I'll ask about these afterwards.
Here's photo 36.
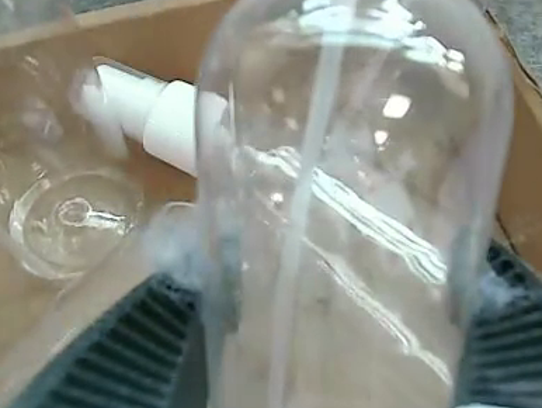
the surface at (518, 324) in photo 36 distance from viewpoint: 10 cm
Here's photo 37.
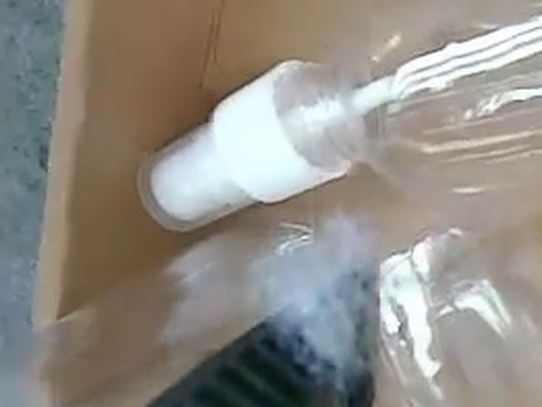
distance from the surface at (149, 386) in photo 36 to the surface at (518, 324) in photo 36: 6 cm
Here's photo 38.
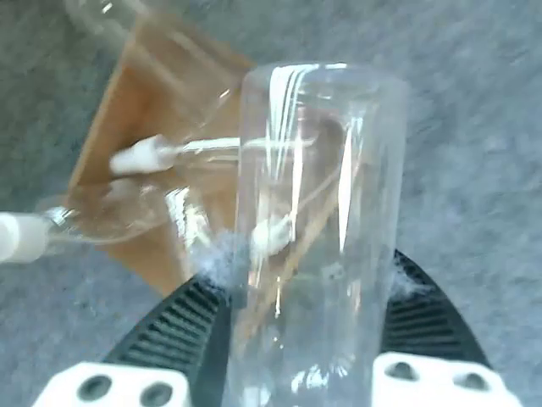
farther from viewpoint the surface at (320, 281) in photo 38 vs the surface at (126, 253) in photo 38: The surface at (126, 253) in photo 38
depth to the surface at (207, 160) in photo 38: 26 cm
